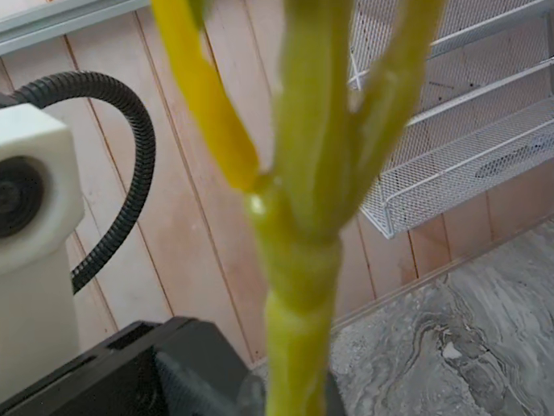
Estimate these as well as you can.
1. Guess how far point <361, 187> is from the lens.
0.067 m
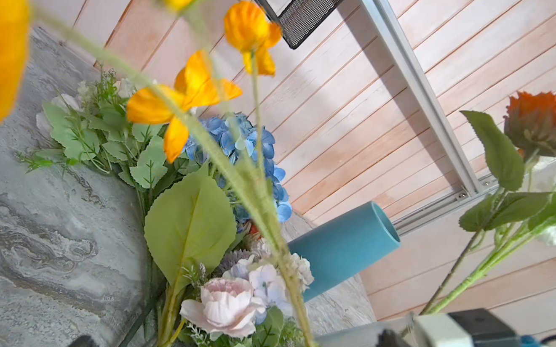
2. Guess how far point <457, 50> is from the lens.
0.621 m
